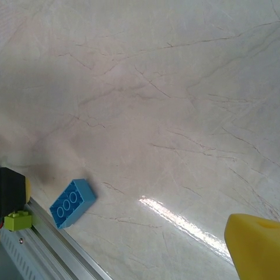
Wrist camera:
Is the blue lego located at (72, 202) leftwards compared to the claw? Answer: yes
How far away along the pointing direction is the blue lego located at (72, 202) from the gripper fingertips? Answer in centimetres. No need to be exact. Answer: Approx. 15cm.
